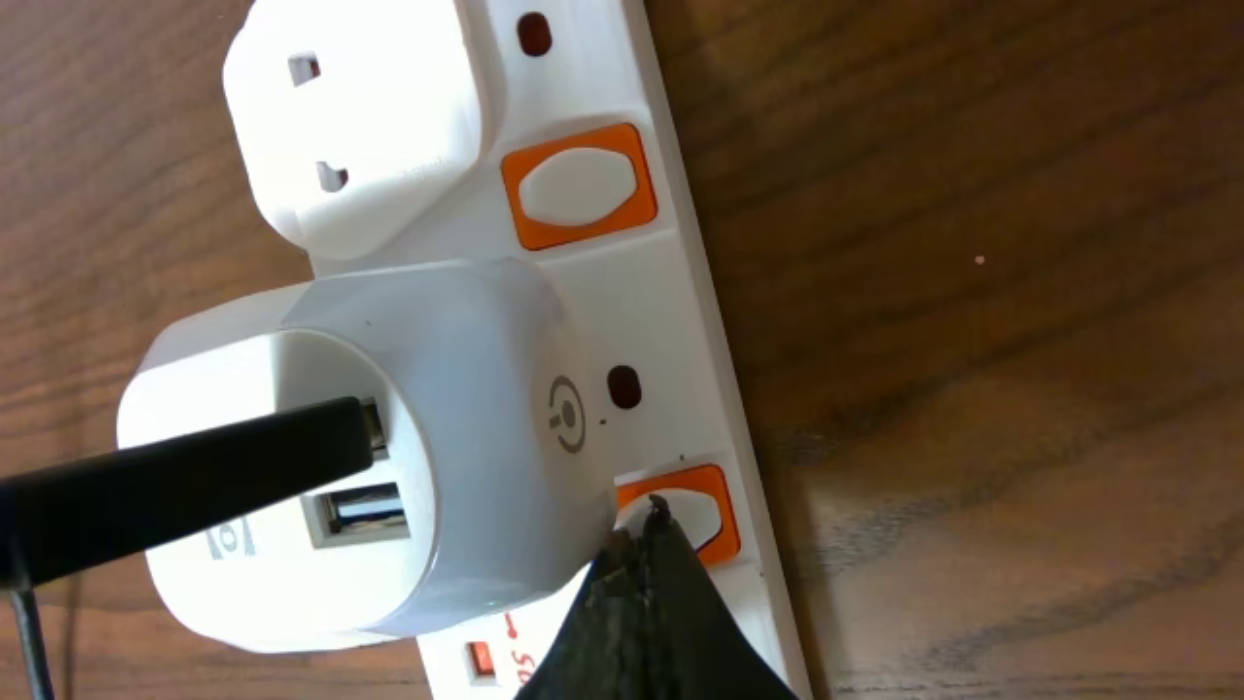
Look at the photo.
With respect to the picture, does the orange-rimmed switch seen at (702, 479) head down or up to reach the orange switch seen at (576, 177)?

up

Using the white adapter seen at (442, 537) as the anchor, say whether the orange-rimmed switch seen at (702, 479) is right or left of it in the image.

right

Measured from the camera's view, what's the offset of the white adapter seen at (442, 537) from the orange switch seen at (576, 177) in left/right, up/down and forward/back?

left: 1.3 cm / down: 4.7 cm / back: 2.6 cm

At a 2.7 cm opening, is the orange switch seen at (576, 177) narrow enough for the gripper fingers?

yep

